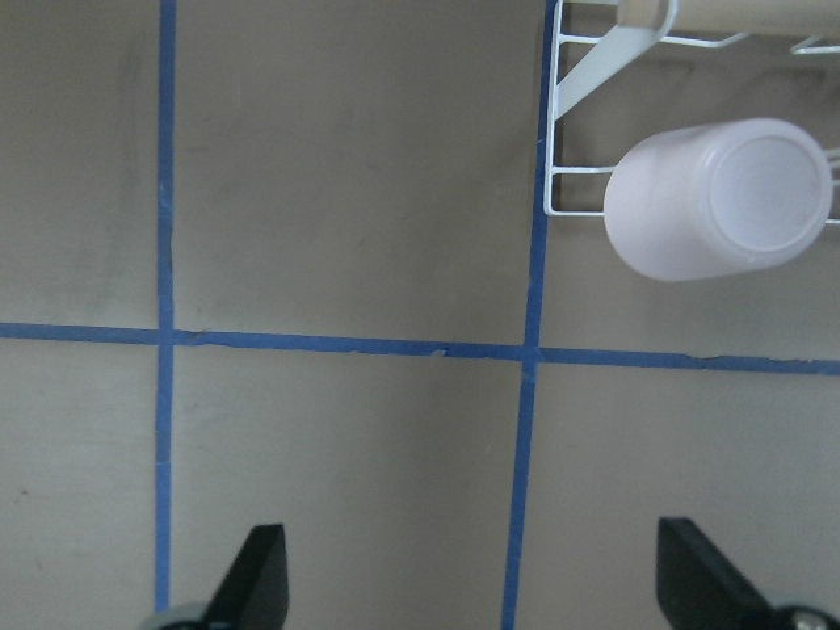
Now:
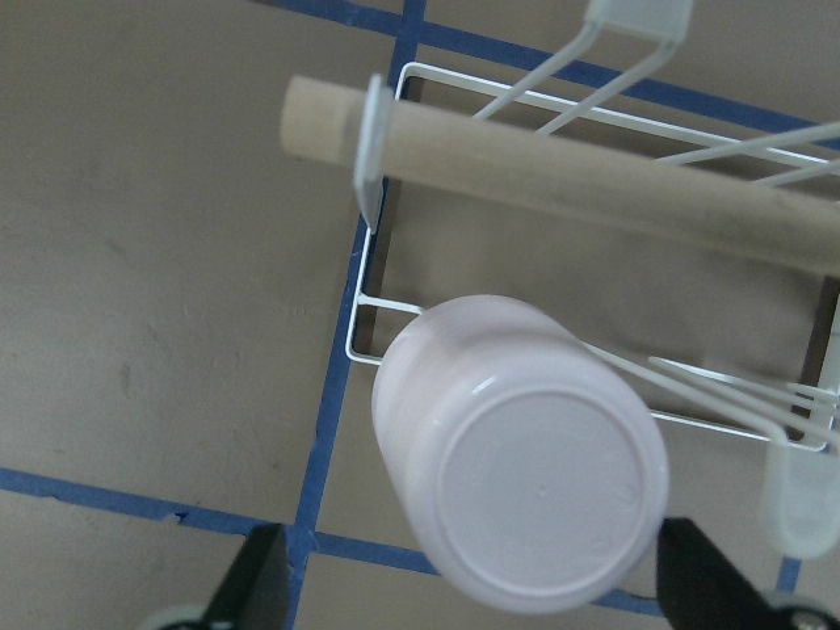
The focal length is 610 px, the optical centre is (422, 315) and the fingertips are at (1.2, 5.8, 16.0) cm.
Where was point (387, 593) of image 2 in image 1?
[596, 384]
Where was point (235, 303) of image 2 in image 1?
[460, 192]
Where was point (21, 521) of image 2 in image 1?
[336, 371]
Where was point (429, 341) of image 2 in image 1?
[659, 152]
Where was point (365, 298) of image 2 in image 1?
[557, 169]
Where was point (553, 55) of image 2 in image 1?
out of view
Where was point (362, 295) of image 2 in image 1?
[554, 167]
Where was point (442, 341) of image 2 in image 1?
[674, 143]
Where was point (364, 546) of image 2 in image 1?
[575, 353]
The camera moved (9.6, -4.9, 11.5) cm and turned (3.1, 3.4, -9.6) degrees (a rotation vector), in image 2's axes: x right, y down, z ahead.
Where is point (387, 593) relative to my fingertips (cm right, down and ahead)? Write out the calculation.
Match in image 1: (596, 384)
Lens distortion: small
Without the rotation = (596, 384) rotated by (-3.1, -3.4, 9.6) degrees = (542, 441)
Disparity in x = 542 - 387 = 155 px
Pixels from centre = 542 - 422 = 120 px
Depth = (focal length · move right - pixels from centre · move ahead) / disparity = (610 · 9.6 - 120 · 11.5) / 155 = (5856 - 1380) / 155 = 4476 / 155 = 28.9 cm
Right of the camera = (x - centre x) · depth / focal length = (387 - 422) · 28.9 / 610 = -1.7 cm
Down from the camera = (y - centre y) · depth / focal length = (593 - 315) · 28.9 / 610 = 13.2 cm
From the fingertips = (right, down, depth) - fingertips = (-1.7, 13.2, 28.9) - (1.2, 5.8, 16.0) = (-2.9, 7.4, 12.9) cm
Would the fingertips close on that exact spot? no
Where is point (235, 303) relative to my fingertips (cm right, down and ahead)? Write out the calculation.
Match in image 1: (460, 192)
Lens distortion: small
Without the rotation = (460, 192) rotated by (-3.1, -3.4, 9.6) degrees = (441, 231)
Disparity in x = 441 - 235 = 206 px
Pixels from centre = 441 - 422 = 19 px
Depth = (focal length · move right - pixels from centre · move ahead) / disparity = (610 · 9.6 - 19 · 11.5) / 206 = (5856 - 218.5) / 206 = 5637.5 / 206 = 27.4 cm
Right of the camera = (x - centre x) · depth / focal length = (235 - 422) · 27.4 / 610 = -8.4 cm
Down from the camera = (y - centre y) · depth / focal length = (303 - 315) · 27.4 / 610 = -0.5 cm
From the fingertips = (right, down, depth) - fingertips = (-8.4, -0.5, 27.4) - (1.2, 5.8, 16.0) = (-9.6, -6.3, 11.4) cm
Would the fingertips close on that exact spot? no
